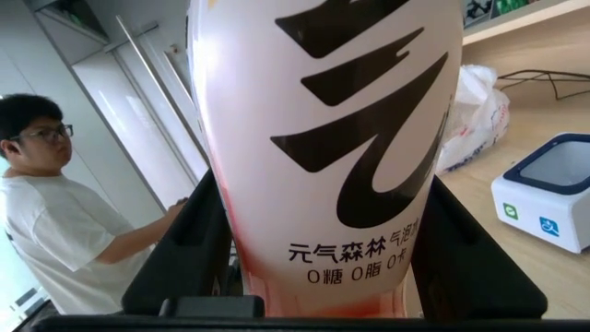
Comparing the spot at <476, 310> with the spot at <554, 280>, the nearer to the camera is the spot at <476, 310>.
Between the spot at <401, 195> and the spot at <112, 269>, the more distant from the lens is the spot at <112, 269>.
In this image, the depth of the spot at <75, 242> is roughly 34 inches.
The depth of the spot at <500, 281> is 3 inches.
